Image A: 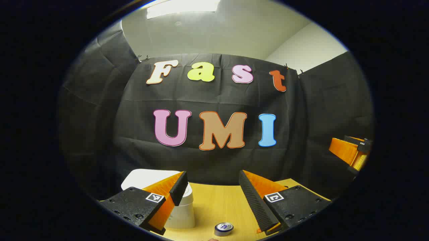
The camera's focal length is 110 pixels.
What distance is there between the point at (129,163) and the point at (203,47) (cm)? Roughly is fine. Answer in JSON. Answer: {"answer_cm": 222}
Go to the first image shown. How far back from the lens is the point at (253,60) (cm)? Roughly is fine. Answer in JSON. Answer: {"answer_cm": 80}
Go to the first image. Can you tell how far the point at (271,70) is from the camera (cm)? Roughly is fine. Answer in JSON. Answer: {"answer_cm": 77}
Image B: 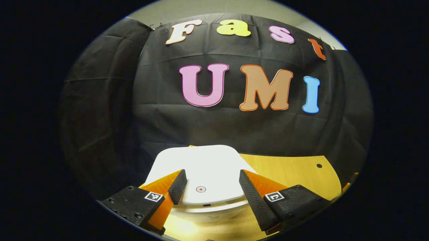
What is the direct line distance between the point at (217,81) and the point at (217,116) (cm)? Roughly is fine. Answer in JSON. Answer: {"answer_cm": 23}
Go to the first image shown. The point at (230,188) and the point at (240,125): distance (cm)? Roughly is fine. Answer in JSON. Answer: {"answer_cm": 52}
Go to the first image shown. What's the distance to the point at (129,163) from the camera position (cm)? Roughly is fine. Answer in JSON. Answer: {"answer_cm": 63}
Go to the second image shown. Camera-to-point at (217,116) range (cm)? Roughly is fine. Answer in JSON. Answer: {"answer_cm": 64}
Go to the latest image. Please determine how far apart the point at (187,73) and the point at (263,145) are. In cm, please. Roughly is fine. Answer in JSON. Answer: {"answer_cm": 73}
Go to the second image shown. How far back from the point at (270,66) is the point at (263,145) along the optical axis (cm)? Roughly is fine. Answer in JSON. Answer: {"answer_cm": 19}
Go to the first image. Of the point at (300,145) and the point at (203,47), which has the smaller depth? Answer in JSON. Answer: {"answer": "point at (300,145)"}
